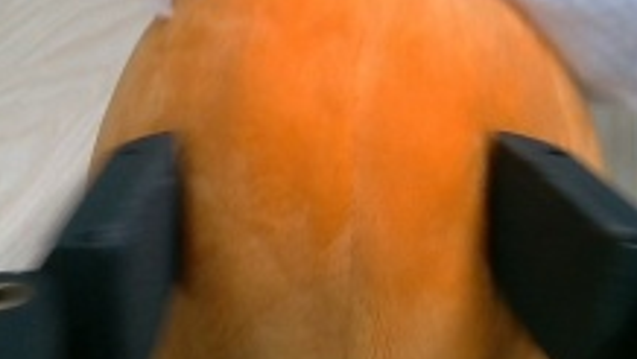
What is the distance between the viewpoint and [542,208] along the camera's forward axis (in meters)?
0.082

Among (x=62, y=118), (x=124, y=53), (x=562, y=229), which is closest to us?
(x=562, y=229)

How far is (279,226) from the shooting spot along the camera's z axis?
0.282 feet

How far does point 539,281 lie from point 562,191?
1.3 centimetres

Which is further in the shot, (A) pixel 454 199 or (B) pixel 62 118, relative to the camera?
(B) pixel 62 118

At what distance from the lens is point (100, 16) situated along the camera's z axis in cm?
27.4

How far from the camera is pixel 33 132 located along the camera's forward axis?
0.718 feet

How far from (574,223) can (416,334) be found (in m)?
0.026

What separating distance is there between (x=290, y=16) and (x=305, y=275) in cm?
3.7

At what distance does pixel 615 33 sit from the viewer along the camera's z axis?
0.371 ft

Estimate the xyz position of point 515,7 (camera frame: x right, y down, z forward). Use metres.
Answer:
(0.035, -0.031, 0.114)

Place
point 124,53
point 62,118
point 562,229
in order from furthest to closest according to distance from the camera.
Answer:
point 124,53 > point 62,118 > point 562,229

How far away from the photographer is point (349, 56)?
0.090 meters

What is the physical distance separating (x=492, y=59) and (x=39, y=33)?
0.717 ft

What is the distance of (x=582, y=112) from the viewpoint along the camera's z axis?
0.120 meters

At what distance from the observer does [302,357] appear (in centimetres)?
8.6

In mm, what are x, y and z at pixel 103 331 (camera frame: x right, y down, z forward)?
(-23, 16, 67)

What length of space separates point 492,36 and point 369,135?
0.029m

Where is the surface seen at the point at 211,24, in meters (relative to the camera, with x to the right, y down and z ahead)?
(-0.016, -0.024, 0.095)

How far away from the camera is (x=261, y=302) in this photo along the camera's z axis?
8.7 centimetres

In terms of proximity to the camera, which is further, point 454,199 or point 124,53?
point 124,53
